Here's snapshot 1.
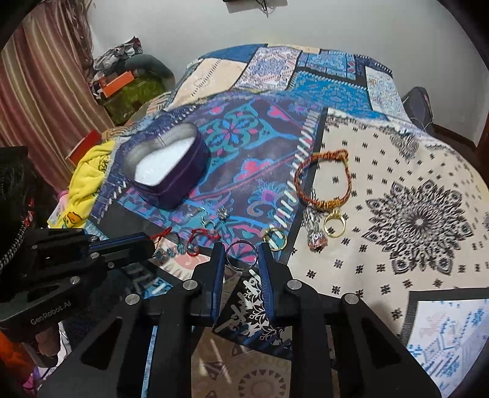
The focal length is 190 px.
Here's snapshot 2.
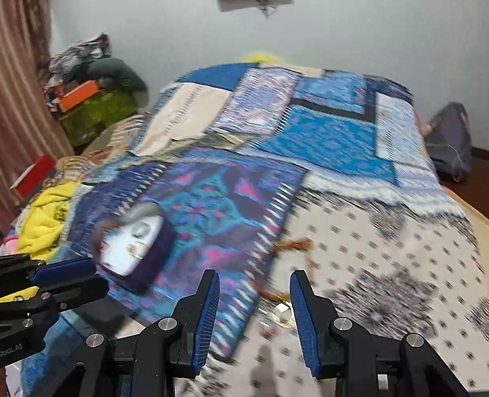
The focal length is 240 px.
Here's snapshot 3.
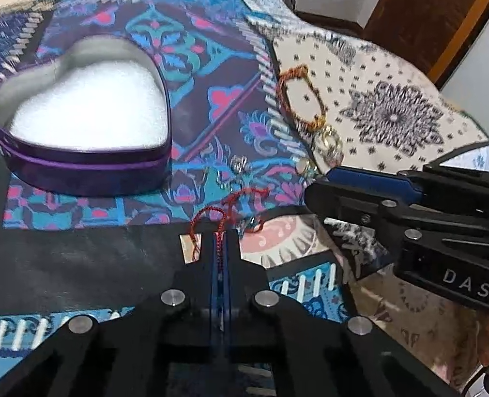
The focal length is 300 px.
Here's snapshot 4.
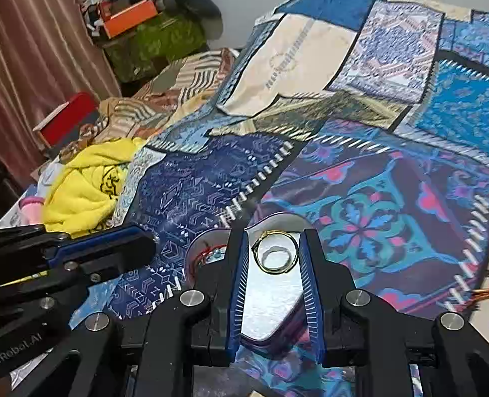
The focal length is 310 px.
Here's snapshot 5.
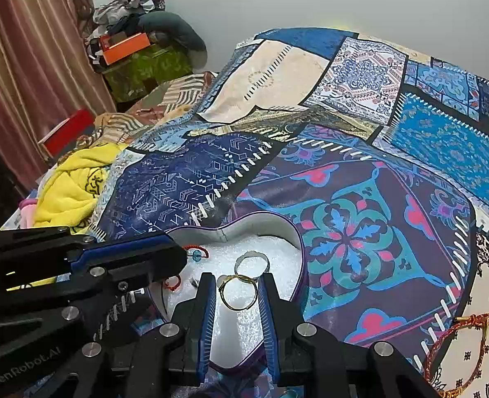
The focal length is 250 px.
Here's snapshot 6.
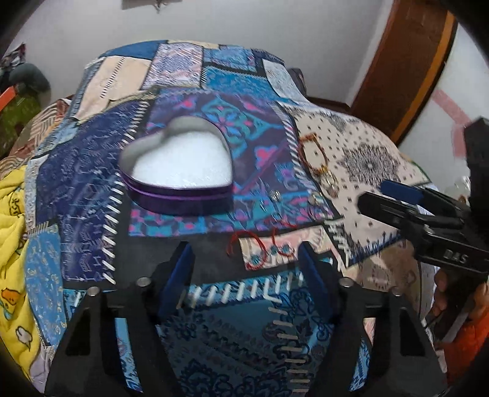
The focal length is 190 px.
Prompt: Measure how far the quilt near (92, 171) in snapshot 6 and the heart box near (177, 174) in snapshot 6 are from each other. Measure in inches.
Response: About 4.1 in

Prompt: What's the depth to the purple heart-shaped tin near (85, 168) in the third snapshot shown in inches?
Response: About 4.6 in

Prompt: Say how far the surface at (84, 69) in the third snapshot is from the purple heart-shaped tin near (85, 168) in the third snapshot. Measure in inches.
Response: About 2.9 in

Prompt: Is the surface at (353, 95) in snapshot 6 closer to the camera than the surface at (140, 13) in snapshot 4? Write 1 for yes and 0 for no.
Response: 0

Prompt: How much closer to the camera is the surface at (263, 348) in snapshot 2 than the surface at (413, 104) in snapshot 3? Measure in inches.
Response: 3.0 in

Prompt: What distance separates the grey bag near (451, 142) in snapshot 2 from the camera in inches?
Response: About 36.4 in

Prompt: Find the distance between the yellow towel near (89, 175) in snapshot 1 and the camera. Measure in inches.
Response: About 16.8 in

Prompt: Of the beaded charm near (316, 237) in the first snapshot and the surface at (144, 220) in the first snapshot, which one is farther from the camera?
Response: The surface at (144, 220) in the first snapshot

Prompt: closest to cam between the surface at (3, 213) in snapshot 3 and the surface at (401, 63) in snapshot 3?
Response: The surface at (3, 213) in snapshot 3

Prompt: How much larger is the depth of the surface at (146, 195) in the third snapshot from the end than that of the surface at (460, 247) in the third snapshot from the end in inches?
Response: About 7.6 in

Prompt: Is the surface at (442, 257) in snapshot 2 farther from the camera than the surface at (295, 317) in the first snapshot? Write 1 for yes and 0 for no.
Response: 1

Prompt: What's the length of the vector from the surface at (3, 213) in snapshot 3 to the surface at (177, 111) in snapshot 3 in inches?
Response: About 4.9 in

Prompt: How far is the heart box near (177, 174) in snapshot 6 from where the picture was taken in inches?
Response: About 5.6 in

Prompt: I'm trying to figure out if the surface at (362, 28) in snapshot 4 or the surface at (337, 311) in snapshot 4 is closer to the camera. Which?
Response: The surface at (337, 311) in snapshot 4

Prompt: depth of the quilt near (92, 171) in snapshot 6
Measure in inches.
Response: About 5.7 in

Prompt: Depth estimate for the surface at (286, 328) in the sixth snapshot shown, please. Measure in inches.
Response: About 4.0 in

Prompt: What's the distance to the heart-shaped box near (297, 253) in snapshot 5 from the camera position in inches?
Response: About 5.7 in

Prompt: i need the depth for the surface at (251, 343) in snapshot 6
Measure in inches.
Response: About 3.6 in

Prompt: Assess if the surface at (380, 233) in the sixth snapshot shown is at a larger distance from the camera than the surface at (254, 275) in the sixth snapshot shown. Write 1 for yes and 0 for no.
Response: 1

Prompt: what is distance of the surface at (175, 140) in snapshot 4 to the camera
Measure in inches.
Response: About 18.1 in

